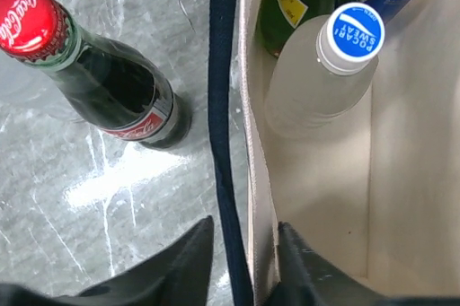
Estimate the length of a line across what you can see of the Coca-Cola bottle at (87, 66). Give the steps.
Actual size: about 3.8 cm
Edges: (64, 95), (110, 39)
Size in the image = sqrt((110 - 64)^2 + (95 - 39)^2) = 72 px
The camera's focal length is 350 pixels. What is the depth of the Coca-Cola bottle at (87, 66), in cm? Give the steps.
Depth = focal length * actual size / size in the image = 350 * 3.8 / 72 = 18.5 cm
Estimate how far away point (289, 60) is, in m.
0.216
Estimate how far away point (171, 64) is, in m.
0.370
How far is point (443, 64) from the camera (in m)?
0.259
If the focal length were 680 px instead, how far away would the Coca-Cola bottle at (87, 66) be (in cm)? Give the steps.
Depth = focal length * actual size / size in the image = 680 * 3.8 / 72 = 35.9 cm
